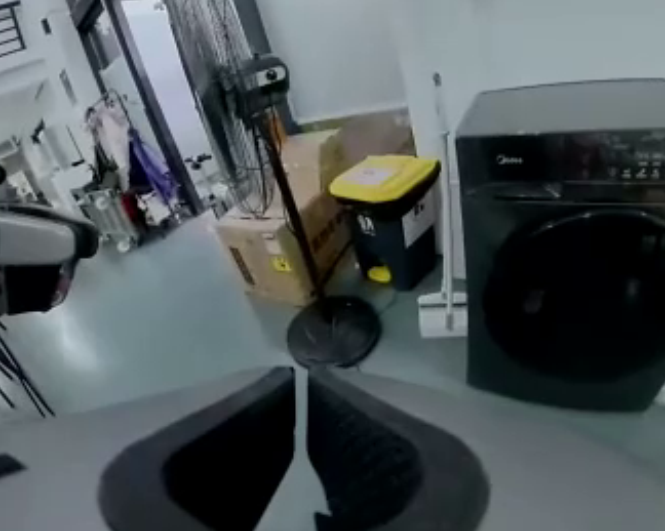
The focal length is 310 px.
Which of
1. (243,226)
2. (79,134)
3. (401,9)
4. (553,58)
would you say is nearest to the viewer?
(553,58)

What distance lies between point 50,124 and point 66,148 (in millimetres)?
481

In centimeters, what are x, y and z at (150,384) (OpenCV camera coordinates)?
(-88.4, 61.9, 136.7)

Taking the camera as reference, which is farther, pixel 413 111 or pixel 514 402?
pixel 413 111

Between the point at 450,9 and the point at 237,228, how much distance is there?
1307 mm

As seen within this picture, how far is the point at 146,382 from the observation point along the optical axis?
1.383 metres

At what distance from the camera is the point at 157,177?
2596 mm

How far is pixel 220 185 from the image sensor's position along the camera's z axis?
1711mm

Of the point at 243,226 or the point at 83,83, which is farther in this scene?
the point at 83,83

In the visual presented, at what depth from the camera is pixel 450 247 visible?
0.986m

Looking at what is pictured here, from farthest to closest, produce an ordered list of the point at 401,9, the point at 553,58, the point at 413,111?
the point at 413,111, the point at 401,9, the point at 553,58

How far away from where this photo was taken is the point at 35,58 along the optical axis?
2452 mm

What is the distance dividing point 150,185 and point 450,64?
9.019ft

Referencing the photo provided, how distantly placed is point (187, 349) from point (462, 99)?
5.736 ft

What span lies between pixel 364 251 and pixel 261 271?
1.707 ft

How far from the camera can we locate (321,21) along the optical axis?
4.632ft

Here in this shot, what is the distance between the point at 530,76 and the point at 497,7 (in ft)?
0.929

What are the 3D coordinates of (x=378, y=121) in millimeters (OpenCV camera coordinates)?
(285, -838, 1698)

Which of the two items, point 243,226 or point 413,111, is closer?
point 413,111

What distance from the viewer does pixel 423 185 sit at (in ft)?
4.067

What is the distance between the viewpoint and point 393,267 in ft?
4.723

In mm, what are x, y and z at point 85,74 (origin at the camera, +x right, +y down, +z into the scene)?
(-2835, -2137, 2482)

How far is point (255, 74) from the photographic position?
750mm
